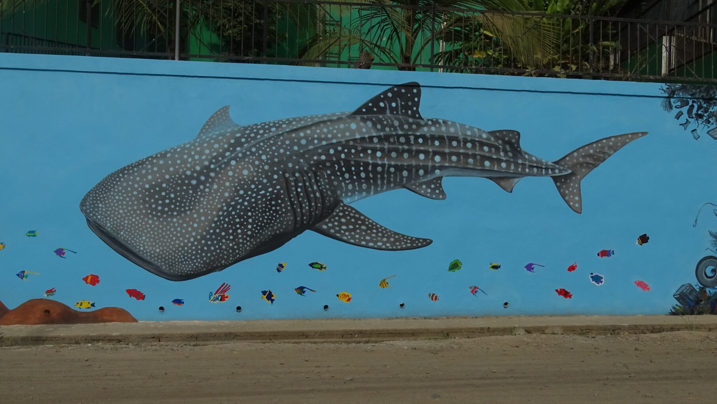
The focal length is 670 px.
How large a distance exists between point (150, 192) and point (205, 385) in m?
2.47

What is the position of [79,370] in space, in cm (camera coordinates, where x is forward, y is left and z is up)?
(569, 233, -140)

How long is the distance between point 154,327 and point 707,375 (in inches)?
201

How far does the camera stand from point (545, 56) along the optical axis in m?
8.65

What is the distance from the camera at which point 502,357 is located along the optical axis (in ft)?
20.3

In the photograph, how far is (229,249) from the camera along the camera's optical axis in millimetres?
7063

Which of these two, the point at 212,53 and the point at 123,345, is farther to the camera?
the point at 212,53

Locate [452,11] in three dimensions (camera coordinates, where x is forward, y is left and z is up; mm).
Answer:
(7712, -1080, 2193)

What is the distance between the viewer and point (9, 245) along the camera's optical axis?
6.89 m

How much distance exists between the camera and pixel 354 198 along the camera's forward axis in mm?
7213

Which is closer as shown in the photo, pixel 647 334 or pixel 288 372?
pixel 288 372

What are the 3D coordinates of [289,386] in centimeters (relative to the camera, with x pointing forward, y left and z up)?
(524, 53, -143)

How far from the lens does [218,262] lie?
279 inches

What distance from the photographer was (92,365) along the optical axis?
5.82 meters

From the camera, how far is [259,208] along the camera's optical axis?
23.2ft

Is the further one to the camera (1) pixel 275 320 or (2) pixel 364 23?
(2) pixel 364 23

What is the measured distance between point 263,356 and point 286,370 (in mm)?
515

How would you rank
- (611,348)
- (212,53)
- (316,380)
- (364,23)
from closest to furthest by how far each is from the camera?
(316,380), (611,348), (364,23), (212,53)

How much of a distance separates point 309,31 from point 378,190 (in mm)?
3043

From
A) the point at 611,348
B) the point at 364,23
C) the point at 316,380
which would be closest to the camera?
the point at 316,380

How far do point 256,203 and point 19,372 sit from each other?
2.65 meters

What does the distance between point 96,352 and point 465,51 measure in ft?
17.4

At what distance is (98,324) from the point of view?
6978 mm
